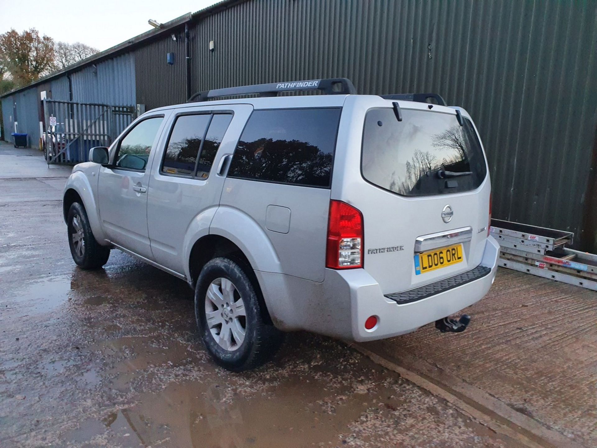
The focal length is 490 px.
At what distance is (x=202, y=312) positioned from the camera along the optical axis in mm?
3613

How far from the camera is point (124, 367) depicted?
3424 millimetres

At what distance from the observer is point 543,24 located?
5.93 m

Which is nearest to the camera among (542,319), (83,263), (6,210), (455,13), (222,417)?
(222,417)

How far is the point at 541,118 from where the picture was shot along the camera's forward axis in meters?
6.02

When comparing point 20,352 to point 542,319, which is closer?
point 20,352

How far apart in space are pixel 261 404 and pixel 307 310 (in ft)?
2.28

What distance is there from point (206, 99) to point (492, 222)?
3943mm

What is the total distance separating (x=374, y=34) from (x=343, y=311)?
668cm

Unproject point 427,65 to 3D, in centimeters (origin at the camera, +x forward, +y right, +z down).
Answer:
(734, 194, -238)

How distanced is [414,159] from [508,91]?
408cm

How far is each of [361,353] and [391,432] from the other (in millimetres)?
977

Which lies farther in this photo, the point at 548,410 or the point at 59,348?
the point at 59,348

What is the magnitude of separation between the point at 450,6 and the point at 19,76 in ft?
161

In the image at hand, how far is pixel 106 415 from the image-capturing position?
2869 mm

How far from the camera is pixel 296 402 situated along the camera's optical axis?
308cm

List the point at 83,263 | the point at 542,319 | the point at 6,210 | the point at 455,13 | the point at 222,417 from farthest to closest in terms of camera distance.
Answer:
the point at 6,210 → the point at 455,13 → the point at 83,263 → the point at 542,319 → the point at 222,417

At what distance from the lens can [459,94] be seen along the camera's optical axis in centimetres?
695

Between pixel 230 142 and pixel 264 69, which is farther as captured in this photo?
pixel 264 69

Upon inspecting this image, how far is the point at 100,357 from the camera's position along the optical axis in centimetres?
355

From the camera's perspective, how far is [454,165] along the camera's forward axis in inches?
130

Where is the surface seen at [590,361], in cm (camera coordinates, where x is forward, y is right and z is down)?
(367, 220, 103)

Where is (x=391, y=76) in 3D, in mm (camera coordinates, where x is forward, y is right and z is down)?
(7953, 1517, -2409)
